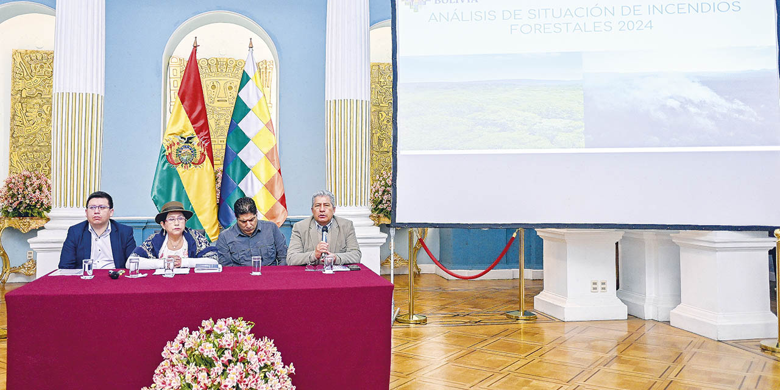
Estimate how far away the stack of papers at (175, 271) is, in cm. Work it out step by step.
Edges: (154, 272), (189, 270)
Actual span: about 17.1 cm
Apparent span = sqrt((189 - 154)^2 + (272 - 270)^2) = 35 px
Focal length: about 590 px
Distance from the camera = focal length * actual span / apparent span = 590 * 17.1 / 35 = 288.3 cm
